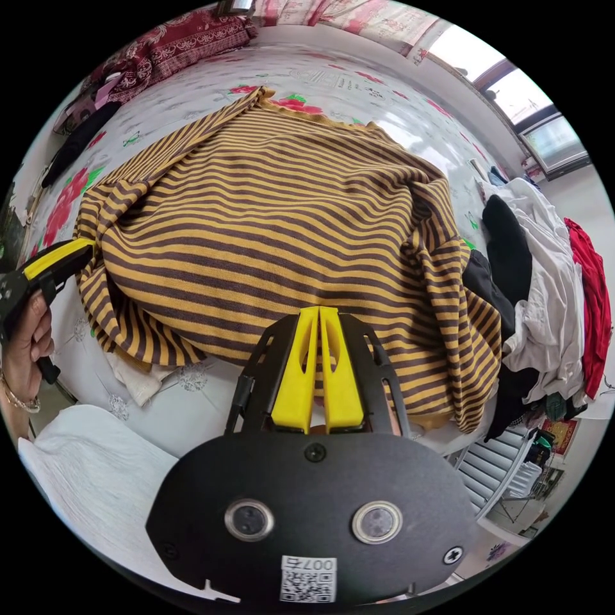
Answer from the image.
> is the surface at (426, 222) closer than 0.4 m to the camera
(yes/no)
Yes.
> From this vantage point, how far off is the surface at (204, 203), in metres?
0.126 m.
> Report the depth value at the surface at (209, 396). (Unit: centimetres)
12.7 cm.
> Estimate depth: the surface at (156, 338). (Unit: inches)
4.4 in.
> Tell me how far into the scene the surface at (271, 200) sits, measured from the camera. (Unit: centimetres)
14.9 cm.
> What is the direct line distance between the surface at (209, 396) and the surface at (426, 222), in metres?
0.285 m.
